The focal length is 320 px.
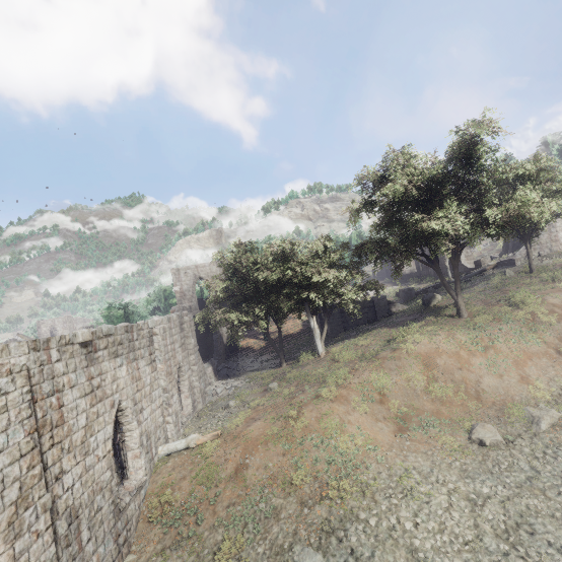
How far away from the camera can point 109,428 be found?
11.0 m

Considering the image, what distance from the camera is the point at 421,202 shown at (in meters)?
19.3

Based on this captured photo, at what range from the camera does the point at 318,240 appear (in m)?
23.4

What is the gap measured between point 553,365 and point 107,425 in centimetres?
2031

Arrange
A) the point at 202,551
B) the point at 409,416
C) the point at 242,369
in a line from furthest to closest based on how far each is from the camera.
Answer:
1. the point at 242,369
2. the point at 409,416
3. the point at 202,551

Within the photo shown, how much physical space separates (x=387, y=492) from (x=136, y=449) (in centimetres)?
938

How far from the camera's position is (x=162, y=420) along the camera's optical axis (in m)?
15.6

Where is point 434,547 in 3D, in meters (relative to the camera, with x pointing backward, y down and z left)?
(-9.19, 7.72, -4.47)

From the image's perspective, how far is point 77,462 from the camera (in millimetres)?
9311

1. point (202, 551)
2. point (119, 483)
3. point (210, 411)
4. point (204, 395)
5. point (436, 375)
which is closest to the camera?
point (202, 551)

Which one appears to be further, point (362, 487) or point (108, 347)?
point (108, 347)

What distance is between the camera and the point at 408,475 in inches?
453

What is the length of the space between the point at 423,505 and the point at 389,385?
20.2 feet

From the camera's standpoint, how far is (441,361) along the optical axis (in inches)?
663

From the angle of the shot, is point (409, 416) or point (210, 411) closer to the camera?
point (409, 416)

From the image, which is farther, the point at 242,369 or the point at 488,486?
the point at 242,369

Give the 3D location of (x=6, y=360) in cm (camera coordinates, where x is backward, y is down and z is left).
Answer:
(-742, 177, 605)

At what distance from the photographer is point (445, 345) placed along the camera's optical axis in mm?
17571

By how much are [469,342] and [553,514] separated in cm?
921

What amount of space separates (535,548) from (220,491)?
9.80 meters

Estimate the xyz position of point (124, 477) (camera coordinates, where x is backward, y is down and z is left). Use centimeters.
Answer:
(-1357, 809, 641)

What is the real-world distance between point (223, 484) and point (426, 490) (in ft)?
23.9

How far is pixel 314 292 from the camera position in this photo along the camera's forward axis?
21204mm
